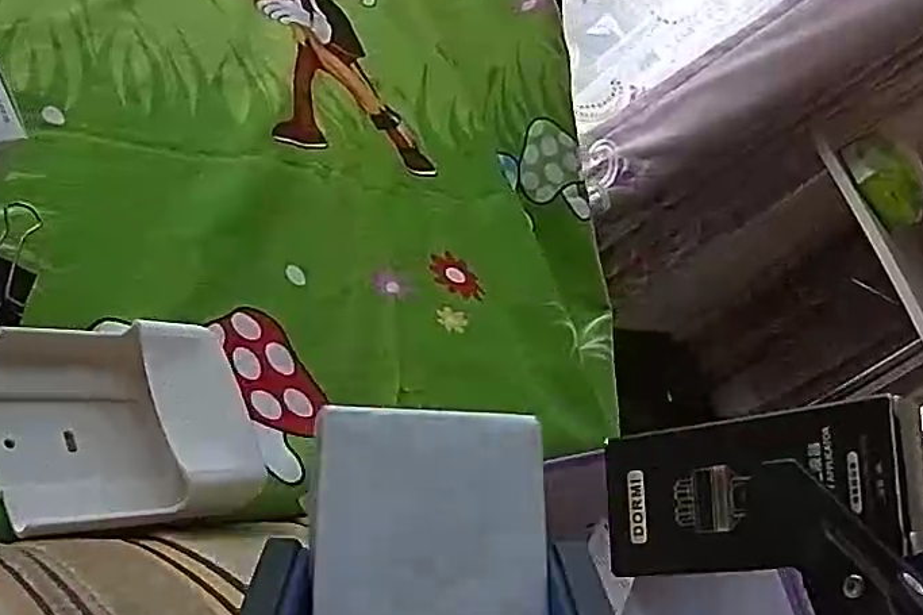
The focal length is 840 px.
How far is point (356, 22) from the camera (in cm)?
51.4
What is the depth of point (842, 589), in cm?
16.2
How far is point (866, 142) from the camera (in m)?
1.106
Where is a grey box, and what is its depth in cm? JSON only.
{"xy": [430, 546], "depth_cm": 11.3}
